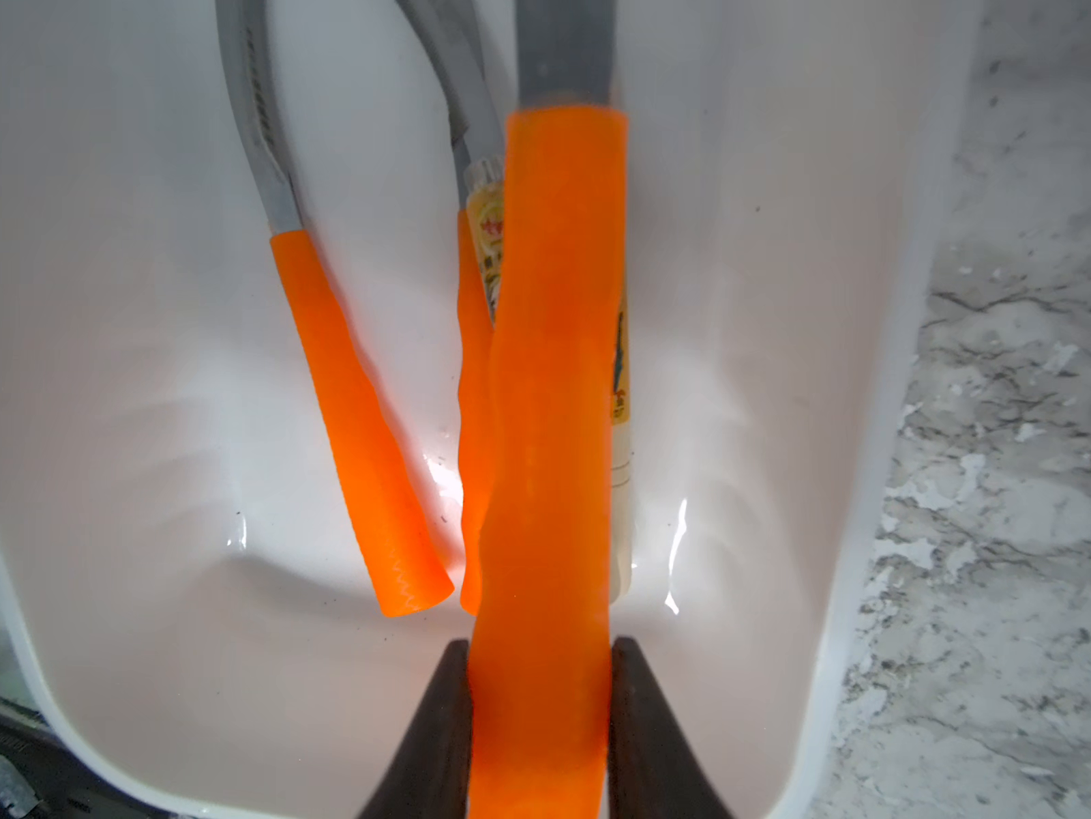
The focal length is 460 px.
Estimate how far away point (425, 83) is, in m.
0.154
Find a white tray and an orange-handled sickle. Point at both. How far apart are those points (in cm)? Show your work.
White tray: pixel (223, 675), depth ~ 17.6 cm
Orange-handled sickle: pixel (541, 661), depth ~ 8.2 cm
Gap in the image plane ~ 13.2 cm
Depth gap = 17.6 - 8.2 = 9.4 cm
Distance = sqrt(gap in the image plane**2 + depth gap**2) = sqrt(13.2**2 + 9.4**2) = 16.2 cm
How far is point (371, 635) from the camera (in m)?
0.197
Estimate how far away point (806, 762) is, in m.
0.124
